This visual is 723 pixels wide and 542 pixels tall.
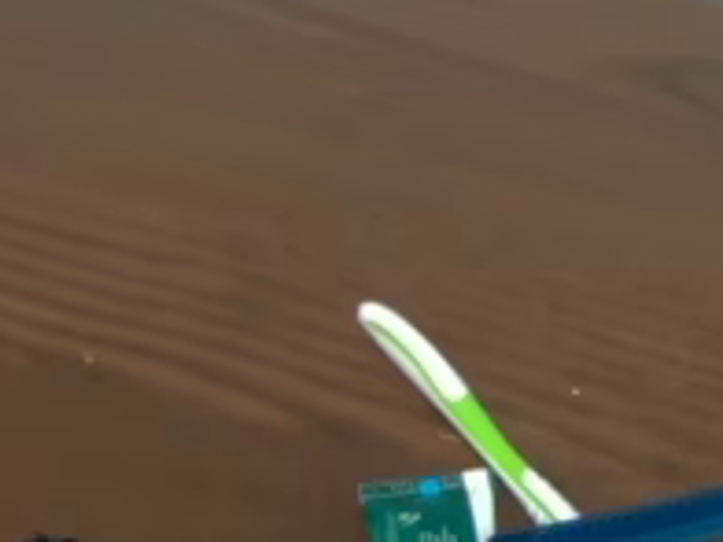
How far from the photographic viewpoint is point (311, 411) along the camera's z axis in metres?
0.35

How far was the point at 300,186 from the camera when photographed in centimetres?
43.4

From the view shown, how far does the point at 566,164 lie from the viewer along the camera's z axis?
0.46 meters

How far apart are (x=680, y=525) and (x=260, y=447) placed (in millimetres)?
112

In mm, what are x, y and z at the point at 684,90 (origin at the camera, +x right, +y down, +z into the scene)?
(140, -79, 507)

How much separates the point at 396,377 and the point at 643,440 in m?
0.07

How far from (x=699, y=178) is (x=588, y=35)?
0.12 m

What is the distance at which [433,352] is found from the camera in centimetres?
35.2

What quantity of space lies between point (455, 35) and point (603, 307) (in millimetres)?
190

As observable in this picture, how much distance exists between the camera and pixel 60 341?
366 millimetres

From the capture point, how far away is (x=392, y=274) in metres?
0.40

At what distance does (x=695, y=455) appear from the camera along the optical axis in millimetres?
337

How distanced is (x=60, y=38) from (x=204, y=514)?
25.2 centimetres

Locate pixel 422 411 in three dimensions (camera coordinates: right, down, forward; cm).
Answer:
(1.9, 3.9, 34.8)

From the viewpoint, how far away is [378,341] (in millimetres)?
370

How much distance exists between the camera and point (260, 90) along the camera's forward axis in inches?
19.01

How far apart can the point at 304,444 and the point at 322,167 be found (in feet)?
0.44

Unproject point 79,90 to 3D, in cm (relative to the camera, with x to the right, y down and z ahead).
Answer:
(-10.1, -6.8, 47.4)
